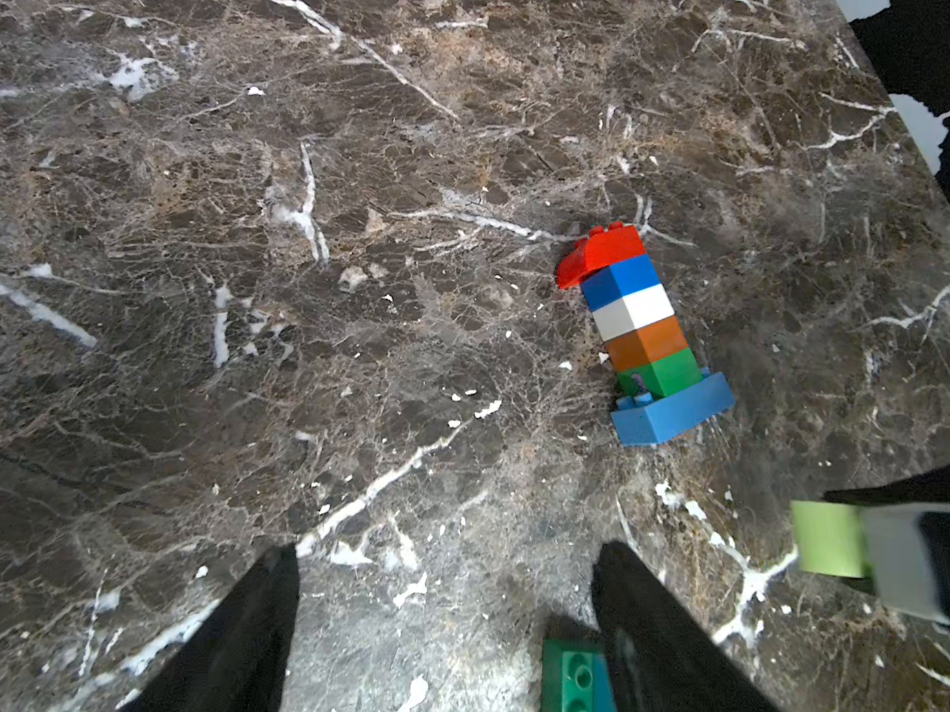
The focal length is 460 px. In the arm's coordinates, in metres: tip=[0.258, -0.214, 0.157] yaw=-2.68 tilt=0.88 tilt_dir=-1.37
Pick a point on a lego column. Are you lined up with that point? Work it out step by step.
Lego column: at (645, 329)
Spot straight below the gripper: (349, 523)
Error right in the image ≈ 0.160 m
Error up in the image ≈ 0.096 m
Image right, in the arm's axes = (cos(yaw), sin(yaw)) = (cos(-2.68), sin(-2.68)) = (-0.895, -0.445)
Image up, in the arm's axes = (-sin(yaw), cos(yaw)) = (0.445, -0.895)
Move = error right × image right + error up × image up = 0.160 × (-0.895, -0.445) + 0.096 × (0.445, -0.895) = (-0.100, -0.157) m
Target = tip + move = (0.258, -0.214) + (-0.100, -0.157) = (0.158, -0.371) m
Length of the move = √((-0.100)² + (-0.157)²) = 0.186 m
Lined up (within 0.02 m)? 0.186 ≥ 0.02, so no
